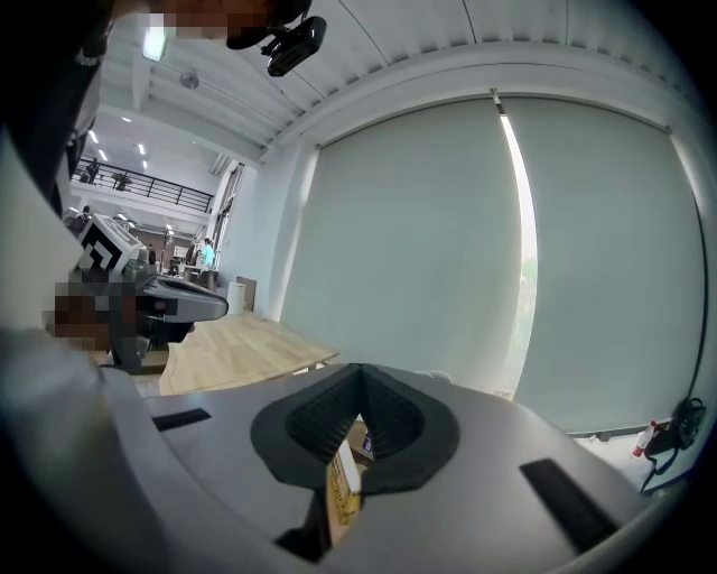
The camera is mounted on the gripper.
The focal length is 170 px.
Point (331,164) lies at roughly 1.45 m from the camera.
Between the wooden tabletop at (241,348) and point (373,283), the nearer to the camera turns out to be the wooden tabletop at (241,348).
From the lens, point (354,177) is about 1.27 m away.
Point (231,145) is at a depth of 1.66 m.
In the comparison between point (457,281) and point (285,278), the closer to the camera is point (457,281).
